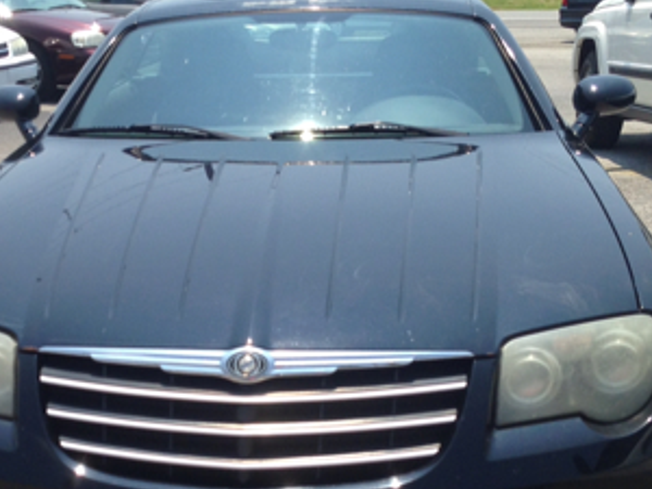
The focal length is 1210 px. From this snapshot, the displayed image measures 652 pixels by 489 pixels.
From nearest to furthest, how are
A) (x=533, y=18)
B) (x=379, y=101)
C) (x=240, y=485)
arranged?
(x=240, y=485)
(x=379, y=101)
(x=533, y=18)

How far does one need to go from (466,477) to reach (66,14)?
12.3m

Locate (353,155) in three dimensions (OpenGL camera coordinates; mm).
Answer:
(70, 235, -3252)

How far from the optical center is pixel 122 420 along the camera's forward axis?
2.22 m

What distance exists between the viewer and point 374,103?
3.66 meters

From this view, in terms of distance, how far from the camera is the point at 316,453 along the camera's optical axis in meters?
2.19

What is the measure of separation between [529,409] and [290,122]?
1508 millimetres

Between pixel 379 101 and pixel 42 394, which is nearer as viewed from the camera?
pixel 42 394

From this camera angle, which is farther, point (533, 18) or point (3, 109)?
point (533, 18)

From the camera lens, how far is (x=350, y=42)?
3931 millimetres

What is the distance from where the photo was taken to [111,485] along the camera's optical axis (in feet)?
7.13

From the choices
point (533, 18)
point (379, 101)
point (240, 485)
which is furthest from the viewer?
point (533, 18)

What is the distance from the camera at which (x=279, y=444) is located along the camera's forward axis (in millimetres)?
2186

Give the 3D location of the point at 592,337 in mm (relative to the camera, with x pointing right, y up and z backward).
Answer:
(515, -184, -2397)

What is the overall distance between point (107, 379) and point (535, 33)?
24830mm

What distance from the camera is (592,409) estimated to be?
2341 mm

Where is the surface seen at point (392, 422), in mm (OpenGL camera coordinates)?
(121, -328, -2219)

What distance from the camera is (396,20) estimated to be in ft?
13.3

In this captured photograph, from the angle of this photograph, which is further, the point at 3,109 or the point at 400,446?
the point at 3,109

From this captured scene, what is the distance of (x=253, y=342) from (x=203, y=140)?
130cm

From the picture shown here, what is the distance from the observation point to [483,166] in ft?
10.4

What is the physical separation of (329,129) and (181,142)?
429 millimetres

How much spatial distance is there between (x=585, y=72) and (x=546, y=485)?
868cm
